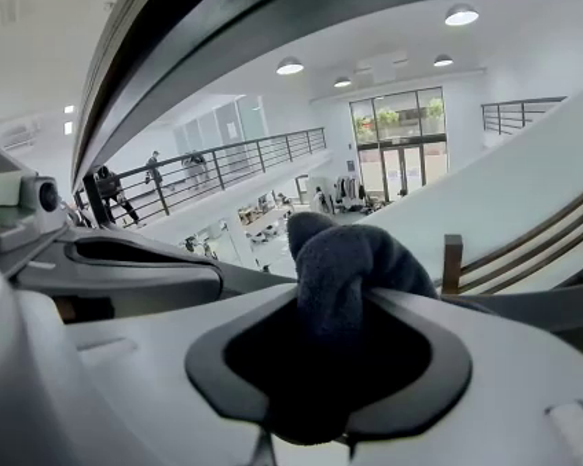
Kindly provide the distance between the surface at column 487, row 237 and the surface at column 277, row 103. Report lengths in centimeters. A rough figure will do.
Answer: around 568 centimeters
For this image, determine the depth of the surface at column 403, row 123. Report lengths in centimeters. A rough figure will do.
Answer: around 557 centimeters
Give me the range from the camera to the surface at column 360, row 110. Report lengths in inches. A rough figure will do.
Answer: around 240 inches
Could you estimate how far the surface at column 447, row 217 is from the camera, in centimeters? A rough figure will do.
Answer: around 127 centimeters
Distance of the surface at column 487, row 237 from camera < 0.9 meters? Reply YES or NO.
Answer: NO
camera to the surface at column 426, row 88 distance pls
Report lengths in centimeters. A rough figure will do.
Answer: around 457 centimeters
